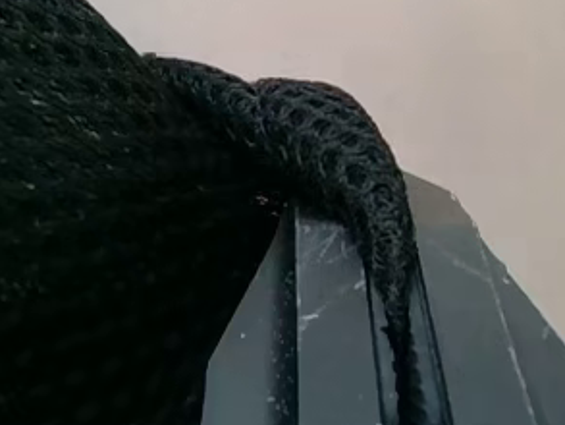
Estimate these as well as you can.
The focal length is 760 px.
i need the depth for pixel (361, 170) Its depth is about 7.4cm.
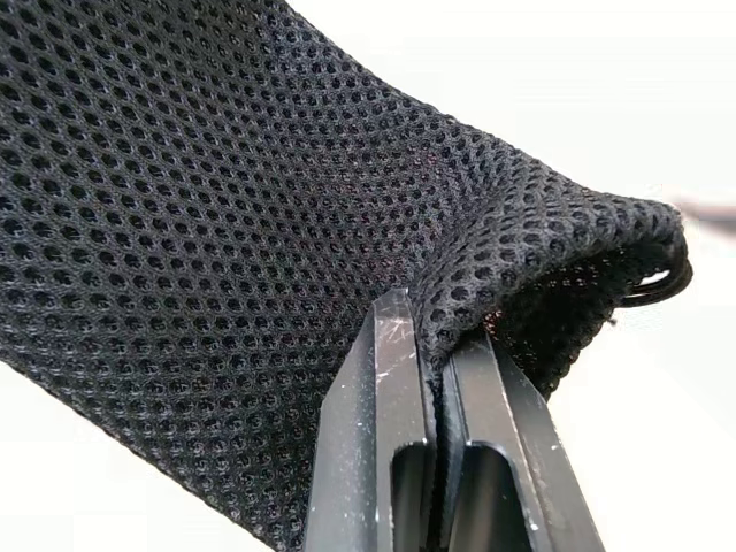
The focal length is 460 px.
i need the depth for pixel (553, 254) Its depth is about 6.7cm.
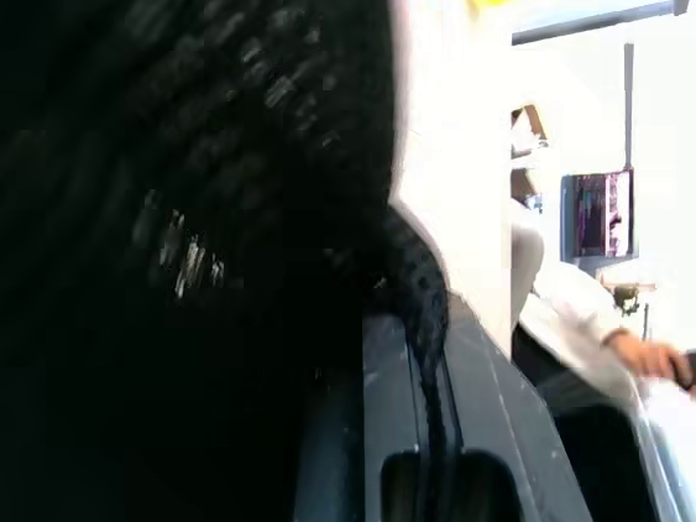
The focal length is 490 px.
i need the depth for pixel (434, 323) Its depth is about 6.6cm.
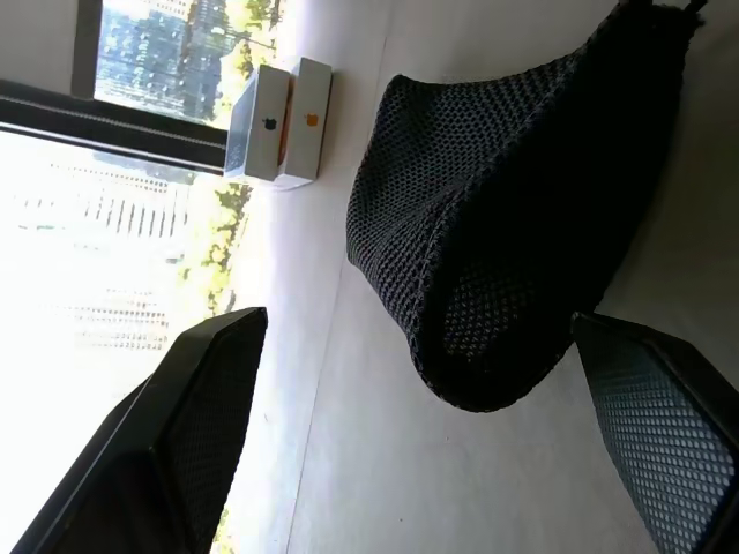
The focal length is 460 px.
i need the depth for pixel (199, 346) Its depth is about 7.2cm.
